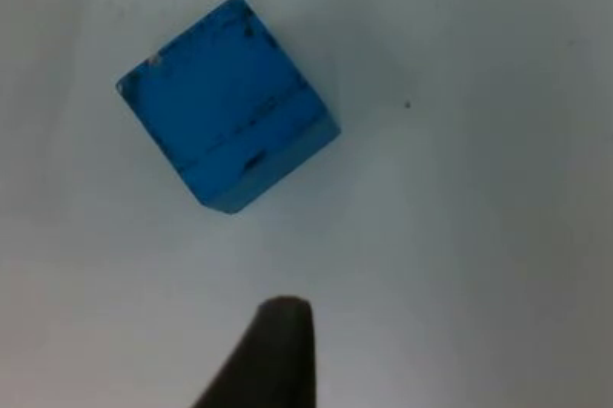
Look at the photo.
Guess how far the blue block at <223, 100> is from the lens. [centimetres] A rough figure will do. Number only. 29
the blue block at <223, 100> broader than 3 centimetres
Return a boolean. true
